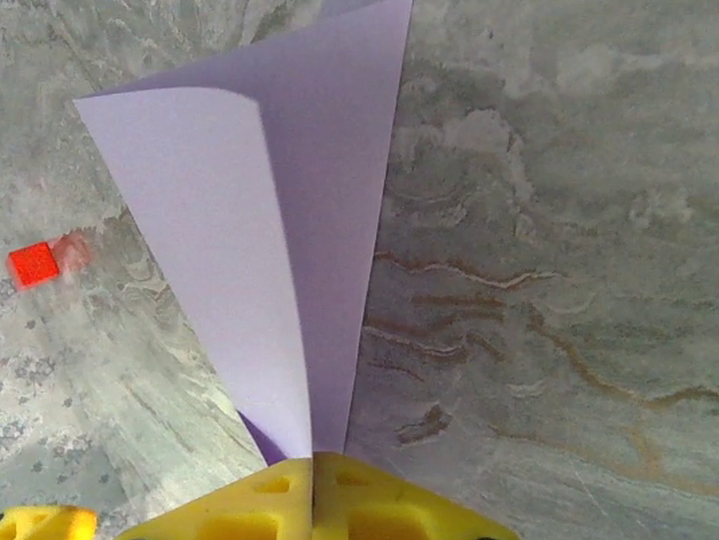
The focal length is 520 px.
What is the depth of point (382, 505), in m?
0.07
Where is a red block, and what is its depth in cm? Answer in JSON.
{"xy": [32, 263], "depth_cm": 42.3}
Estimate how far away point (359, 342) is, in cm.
13.4
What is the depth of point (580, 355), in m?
0.09
